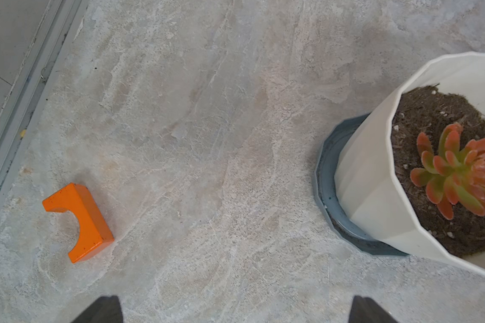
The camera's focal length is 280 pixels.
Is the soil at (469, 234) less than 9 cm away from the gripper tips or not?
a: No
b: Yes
a

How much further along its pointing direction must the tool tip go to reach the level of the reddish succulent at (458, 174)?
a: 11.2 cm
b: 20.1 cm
a

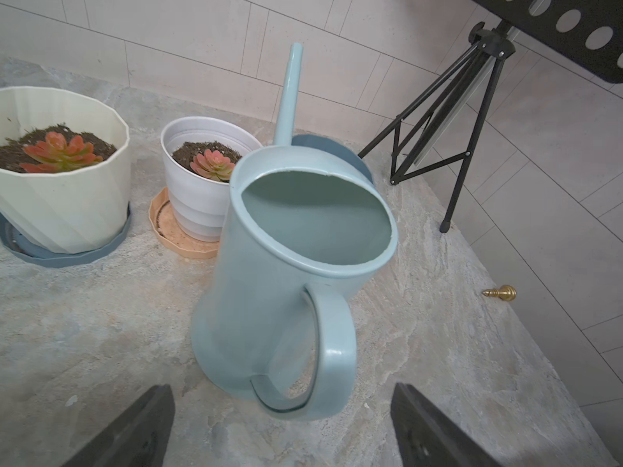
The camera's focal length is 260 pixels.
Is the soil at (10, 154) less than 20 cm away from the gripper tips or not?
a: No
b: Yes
a

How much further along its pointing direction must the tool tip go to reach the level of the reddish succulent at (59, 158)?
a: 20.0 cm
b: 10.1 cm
a

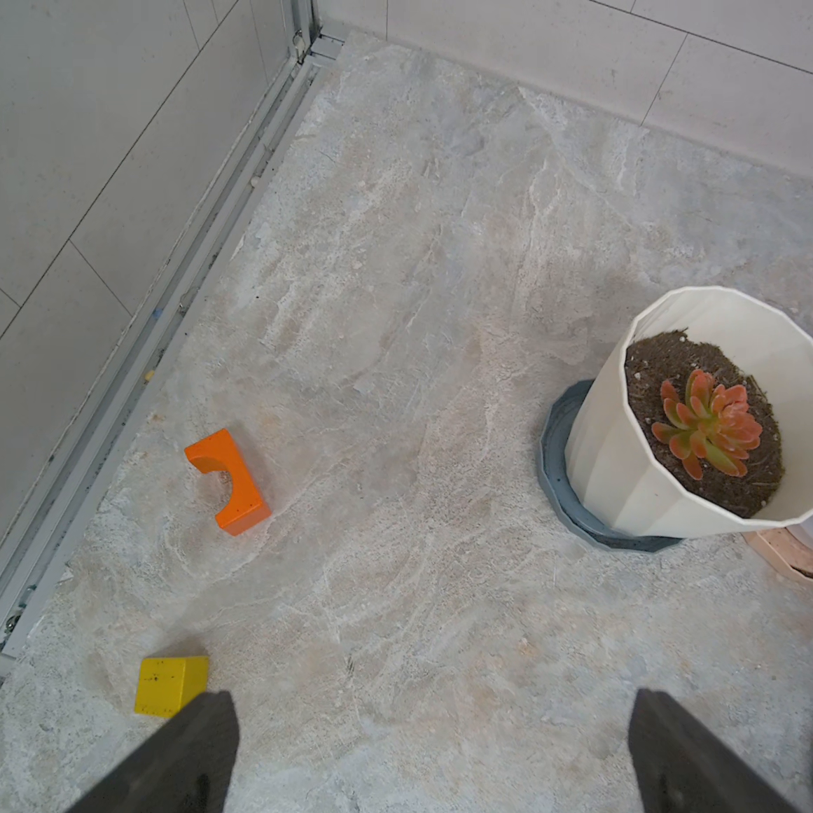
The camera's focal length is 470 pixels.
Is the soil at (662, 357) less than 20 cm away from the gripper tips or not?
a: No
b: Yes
a

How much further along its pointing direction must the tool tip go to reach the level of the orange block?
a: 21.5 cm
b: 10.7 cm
a

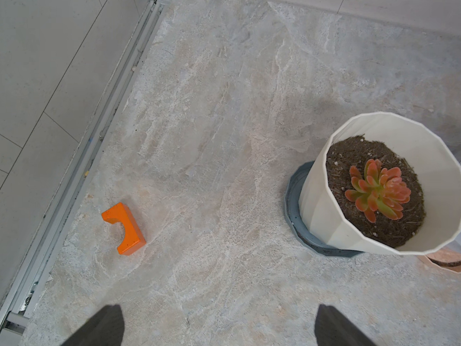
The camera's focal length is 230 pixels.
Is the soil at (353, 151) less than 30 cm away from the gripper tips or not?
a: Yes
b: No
a

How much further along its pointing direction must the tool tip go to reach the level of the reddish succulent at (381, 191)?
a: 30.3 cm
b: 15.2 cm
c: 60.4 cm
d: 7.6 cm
b

